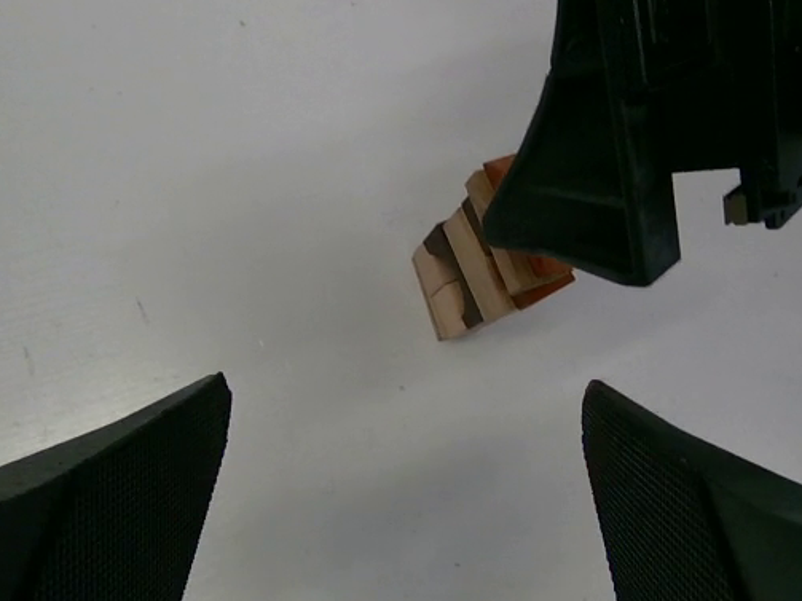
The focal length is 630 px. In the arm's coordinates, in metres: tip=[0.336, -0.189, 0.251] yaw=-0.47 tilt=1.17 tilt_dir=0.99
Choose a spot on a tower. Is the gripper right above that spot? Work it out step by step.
Tower: pixel (467, 270)
Going straight down, the gripper lands at: (314, 446)
Gap right in the image ≈ 0.066 m
Gap up in the image ≈ 0.089 m
Image right, in the arm's axes = (cos(yaw), sin(yaw)) = (cos(-0.47), sin(-0.47)) = (0.892, -0.453)
Image up, in the arm's axes = (-sin(yaw), cos(yaw)) = (0.453, 0.892)
Move = gap right × image right + gap up × image up = 0.066 × (0.892, -0.453) + 0.089 × (0.453, 0.892) = (0.099, 0.049) m
New position = tip + move = (0.336, -0.189) + (0.099, 0.049) = (0.435, -0.140) m
Distance to move = √(0.099² + 0.049²) = 0.110 m
Lined up (within 0.02 m)? 0.110 ≥ 0.02, so no
